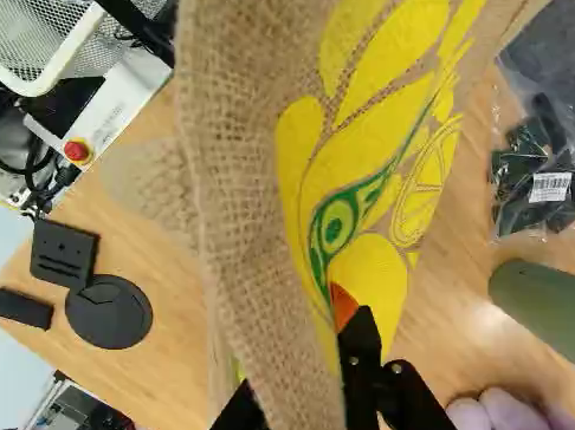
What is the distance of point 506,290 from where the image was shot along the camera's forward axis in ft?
0.95

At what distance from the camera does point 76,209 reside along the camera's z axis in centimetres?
33.5

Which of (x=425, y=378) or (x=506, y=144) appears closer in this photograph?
(x=506, y=144)

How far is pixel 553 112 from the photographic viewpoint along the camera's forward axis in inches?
11.45

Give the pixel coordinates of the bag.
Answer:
(257, 191)

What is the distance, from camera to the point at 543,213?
294 mm

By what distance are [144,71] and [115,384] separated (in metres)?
0.46

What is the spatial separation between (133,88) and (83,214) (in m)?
0.27

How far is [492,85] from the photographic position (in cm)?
29.7

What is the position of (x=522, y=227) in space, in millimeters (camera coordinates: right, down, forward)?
(280, 13, 301)

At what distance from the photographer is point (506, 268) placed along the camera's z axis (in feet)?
1.00

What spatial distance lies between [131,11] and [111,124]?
0.28 m

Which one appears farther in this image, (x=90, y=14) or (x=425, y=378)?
(x=425, y=378)

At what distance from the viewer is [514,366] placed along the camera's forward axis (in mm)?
336

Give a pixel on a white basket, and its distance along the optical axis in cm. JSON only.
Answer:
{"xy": [31, 27], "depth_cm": 38.6}

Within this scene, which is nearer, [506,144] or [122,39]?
[506,144]

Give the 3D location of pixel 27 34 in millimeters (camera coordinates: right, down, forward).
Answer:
(-283, -196, 368)

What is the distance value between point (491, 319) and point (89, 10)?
1.790 ft

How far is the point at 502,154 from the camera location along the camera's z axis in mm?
295
